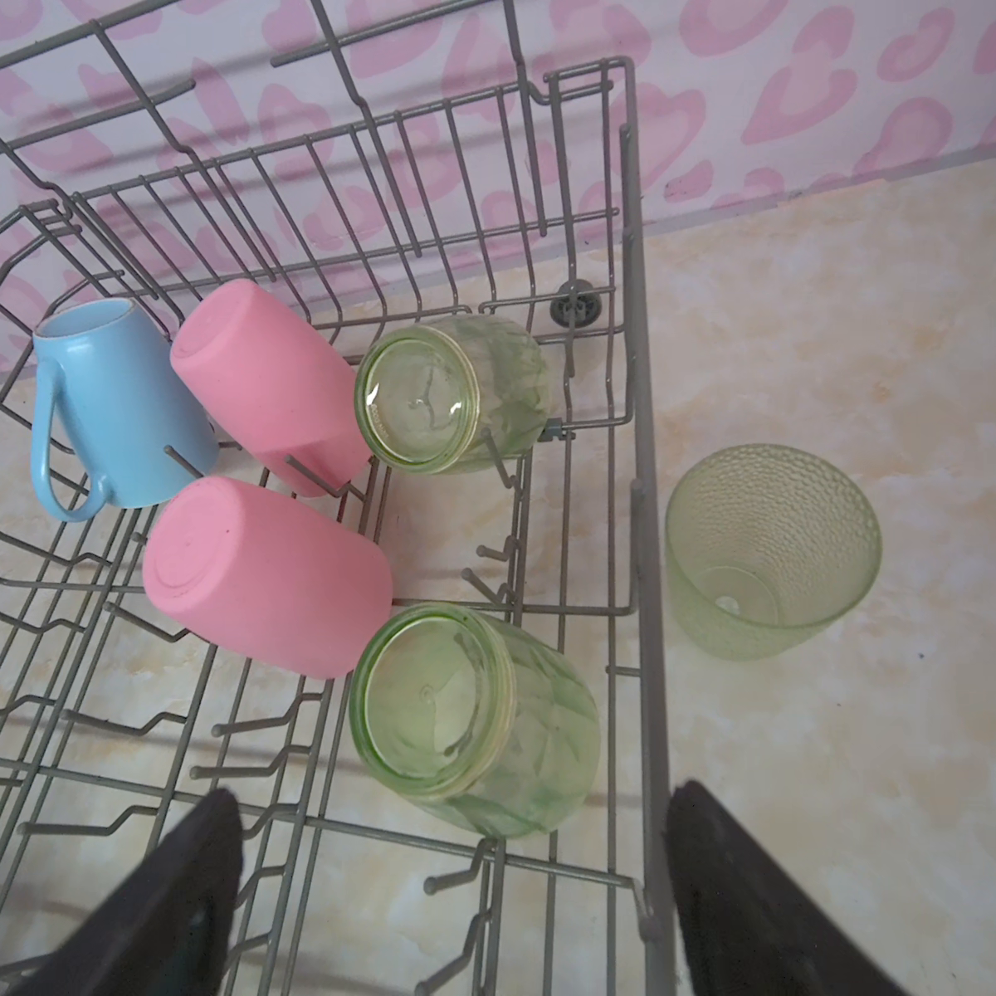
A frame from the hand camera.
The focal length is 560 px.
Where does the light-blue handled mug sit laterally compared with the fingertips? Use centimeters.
Left by 19 cm.
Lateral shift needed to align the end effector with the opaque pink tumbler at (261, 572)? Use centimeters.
Left by 8 cm.
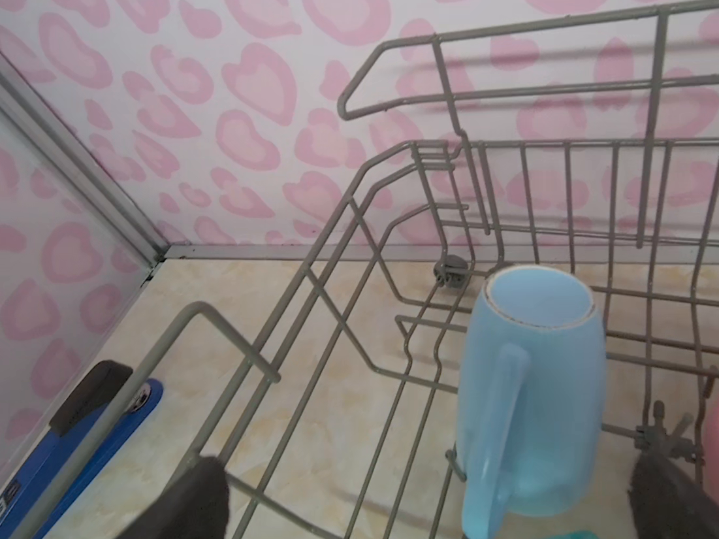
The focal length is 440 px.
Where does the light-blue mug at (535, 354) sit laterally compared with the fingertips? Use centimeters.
Right by 5 cm.
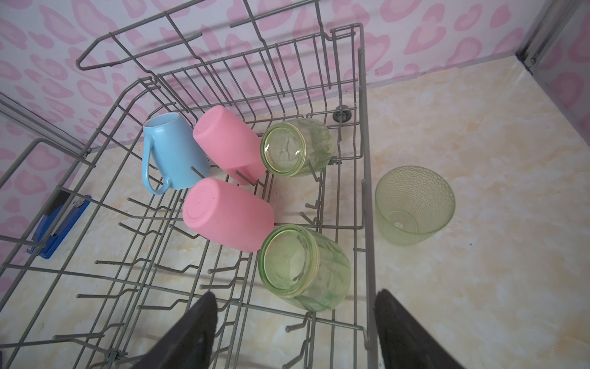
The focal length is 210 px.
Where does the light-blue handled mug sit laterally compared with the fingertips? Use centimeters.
Left by 19 cm.
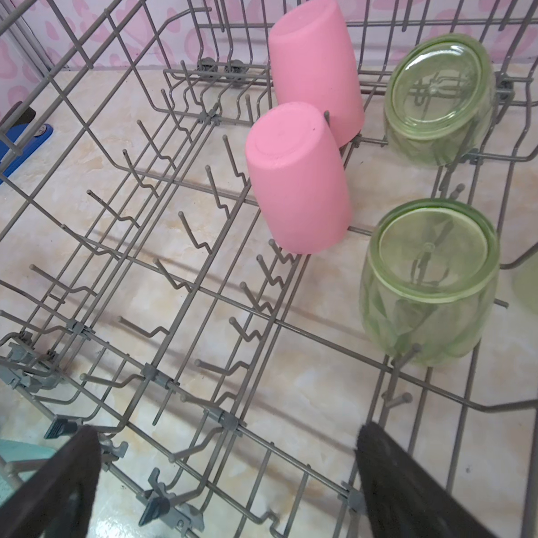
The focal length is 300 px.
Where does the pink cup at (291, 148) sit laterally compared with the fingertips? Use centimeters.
Right by 5 cm.
